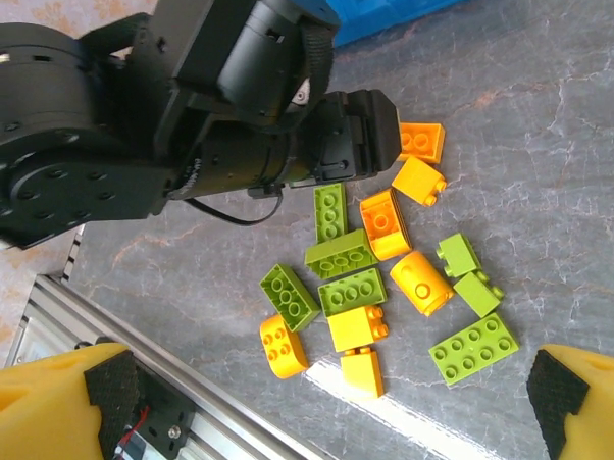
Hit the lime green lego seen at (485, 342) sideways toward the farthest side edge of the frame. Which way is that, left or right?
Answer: Left
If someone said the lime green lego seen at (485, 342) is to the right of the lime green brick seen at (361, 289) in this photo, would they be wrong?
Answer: No
